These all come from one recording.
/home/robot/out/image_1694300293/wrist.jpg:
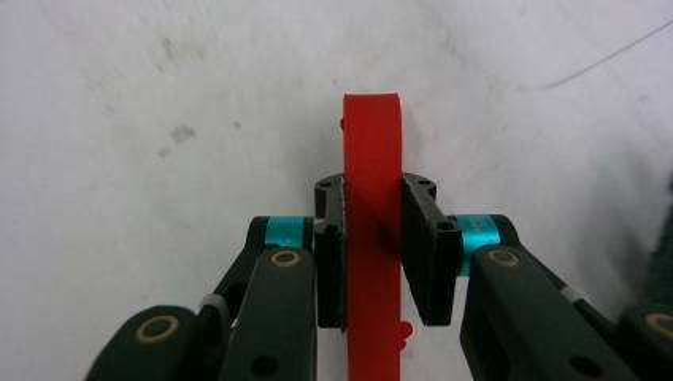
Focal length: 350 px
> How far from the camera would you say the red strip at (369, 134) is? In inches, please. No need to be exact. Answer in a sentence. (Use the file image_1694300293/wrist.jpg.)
In camera coordinates, the red strip at (369, 134) has a depth of 4 in.
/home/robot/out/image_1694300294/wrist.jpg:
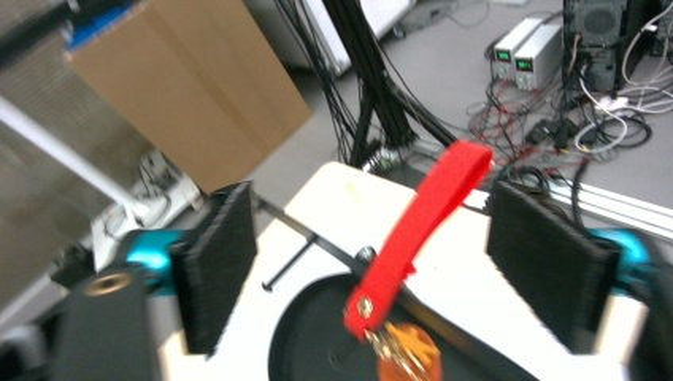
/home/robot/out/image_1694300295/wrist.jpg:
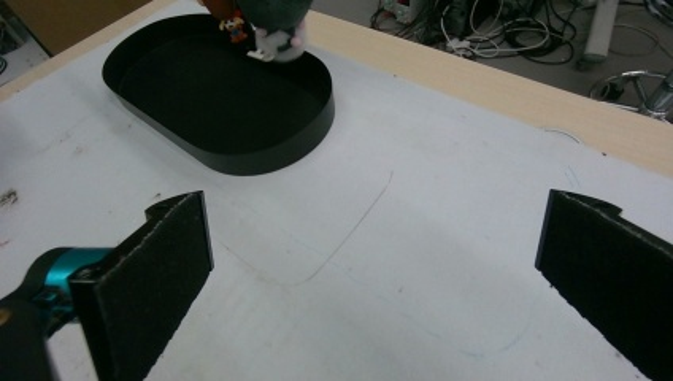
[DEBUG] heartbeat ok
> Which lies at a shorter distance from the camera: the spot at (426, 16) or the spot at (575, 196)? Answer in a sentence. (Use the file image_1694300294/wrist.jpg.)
Comparing the spot at (426, 16) with the spot at (575, 196), the nearer to the camera is the spot at (575, 196).
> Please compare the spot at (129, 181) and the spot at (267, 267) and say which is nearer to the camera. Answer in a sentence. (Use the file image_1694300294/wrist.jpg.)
Comparing the spot at (129, 181) with the spot at (267, 267), the nearer to the camera is the spot at (267, 267).
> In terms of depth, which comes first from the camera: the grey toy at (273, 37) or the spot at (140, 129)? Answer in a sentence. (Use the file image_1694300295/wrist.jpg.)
Of the grey toy at (273, 37) and the spot at (140, 129), the one in front from the camera's view is the grey toy at (273, 37).
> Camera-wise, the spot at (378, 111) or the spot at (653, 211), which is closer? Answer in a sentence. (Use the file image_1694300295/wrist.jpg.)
For the spot at (378, 111) versus the spot at (653, 211), closer to the camera is the spot at (653, 211).
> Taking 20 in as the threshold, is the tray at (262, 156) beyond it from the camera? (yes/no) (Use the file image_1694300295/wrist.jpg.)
No
